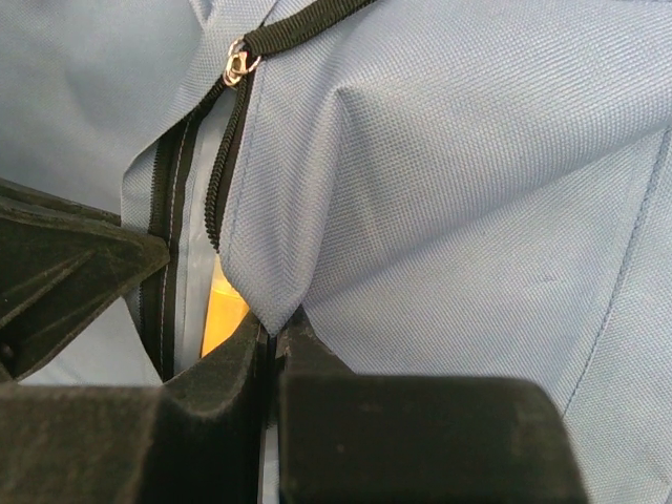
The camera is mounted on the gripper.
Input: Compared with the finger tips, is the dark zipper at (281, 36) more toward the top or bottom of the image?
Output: Top
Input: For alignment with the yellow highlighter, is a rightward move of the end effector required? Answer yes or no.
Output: No
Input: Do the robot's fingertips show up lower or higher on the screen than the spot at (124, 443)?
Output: Higher
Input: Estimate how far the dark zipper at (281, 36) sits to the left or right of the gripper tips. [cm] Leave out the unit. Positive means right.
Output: 0.3
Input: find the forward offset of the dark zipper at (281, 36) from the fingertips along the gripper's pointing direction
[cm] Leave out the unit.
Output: 5.6
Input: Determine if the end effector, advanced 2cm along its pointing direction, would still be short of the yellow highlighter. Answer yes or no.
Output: Yes
